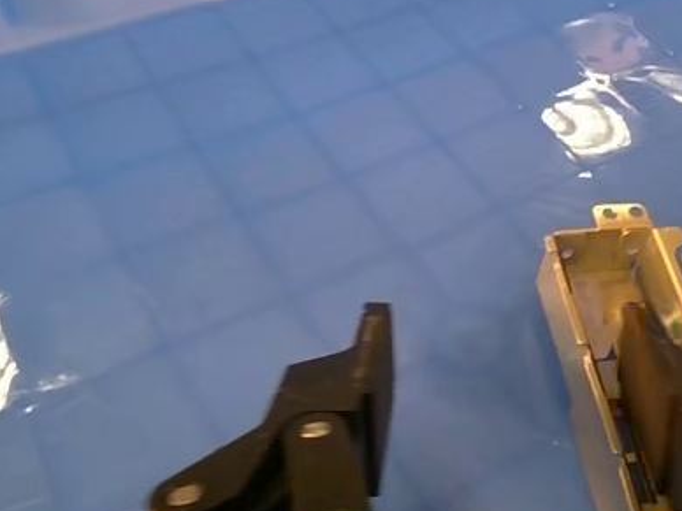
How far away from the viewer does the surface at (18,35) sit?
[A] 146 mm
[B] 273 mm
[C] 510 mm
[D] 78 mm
B

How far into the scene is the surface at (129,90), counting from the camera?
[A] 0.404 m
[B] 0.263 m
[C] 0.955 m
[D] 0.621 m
B

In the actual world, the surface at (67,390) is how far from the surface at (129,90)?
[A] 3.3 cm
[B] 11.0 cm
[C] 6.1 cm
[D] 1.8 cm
B

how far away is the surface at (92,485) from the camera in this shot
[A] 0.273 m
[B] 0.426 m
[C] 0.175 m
C

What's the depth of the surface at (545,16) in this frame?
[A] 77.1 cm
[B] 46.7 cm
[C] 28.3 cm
C

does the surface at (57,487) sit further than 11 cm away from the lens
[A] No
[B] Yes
B

